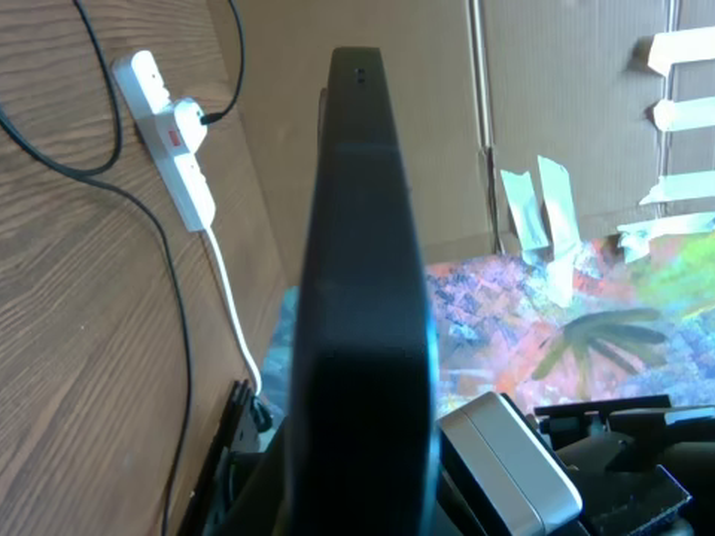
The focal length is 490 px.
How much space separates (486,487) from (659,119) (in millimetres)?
940

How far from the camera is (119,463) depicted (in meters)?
0.38

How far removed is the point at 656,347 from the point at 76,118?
115.1 centimetres

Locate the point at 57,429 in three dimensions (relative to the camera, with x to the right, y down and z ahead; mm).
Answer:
(-208, 112, 317)

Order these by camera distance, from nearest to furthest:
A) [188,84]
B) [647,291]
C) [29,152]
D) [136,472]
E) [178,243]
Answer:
[29,152]
[136,472]
[178,243]
[188,84]
[647,291]

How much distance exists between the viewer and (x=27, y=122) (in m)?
0.34

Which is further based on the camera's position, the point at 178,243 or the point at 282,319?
the point at 282,319

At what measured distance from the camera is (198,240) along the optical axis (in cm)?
60.7

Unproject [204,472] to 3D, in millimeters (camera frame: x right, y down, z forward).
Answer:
(-167, 223, 514)

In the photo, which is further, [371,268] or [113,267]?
[113,267]

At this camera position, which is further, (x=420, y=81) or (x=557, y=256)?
(x=557, y=256)

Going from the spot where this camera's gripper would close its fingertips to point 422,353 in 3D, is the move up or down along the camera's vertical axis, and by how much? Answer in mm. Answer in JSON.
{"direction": "up", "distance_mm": 25}

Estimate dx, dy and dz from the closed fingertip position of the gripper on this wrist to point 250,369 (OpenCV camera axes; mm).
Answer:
(-150, 118, 614)

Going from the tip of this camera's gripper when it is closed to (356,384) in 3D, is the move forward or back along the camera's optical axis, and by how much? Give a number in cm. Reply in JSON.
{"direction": "back", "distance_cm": 4.2}

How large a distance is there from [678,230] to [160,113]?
946mm

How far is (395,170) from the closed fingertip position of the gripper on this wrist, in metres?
0.05

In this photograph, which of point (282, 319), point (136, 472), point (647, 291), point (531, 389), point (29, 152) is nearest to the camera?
point (29, 152)

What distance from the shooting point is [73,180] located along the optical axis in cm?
38.0

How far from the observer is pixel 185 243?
1.856ft

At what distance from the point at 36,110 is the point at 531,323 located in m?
0.97

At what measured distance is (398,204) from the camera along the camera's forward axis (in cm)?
7.2

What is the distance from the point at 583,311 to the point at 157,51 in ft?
3.04

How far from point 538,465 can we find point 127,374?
36.5cm

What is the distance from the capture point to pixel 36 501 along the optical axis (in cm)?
29.0

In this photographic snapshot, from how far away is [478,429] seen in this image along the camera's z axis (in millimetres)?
157

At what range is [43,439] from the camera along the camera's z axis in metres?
0.30

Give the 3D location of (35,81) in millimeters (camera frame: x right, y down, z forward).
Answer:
(-249, -145, 353)
